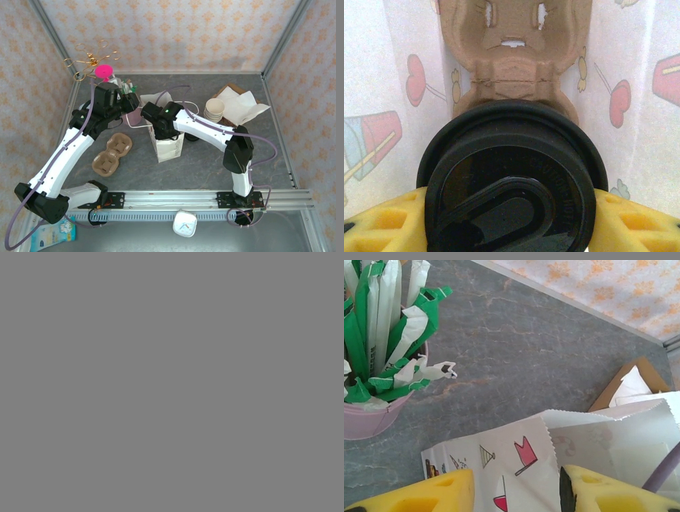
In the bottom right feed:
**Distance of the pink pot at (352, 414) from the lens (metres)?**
0.214

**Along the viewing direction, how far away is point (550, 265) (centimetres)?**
58.3

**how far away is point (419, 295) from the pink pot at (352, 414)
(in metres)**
0.110

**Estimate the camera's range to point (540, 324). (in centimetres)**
56.2

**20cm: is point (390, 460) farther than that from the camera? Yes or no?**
Yes

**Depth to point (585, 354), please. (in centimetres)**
60.5

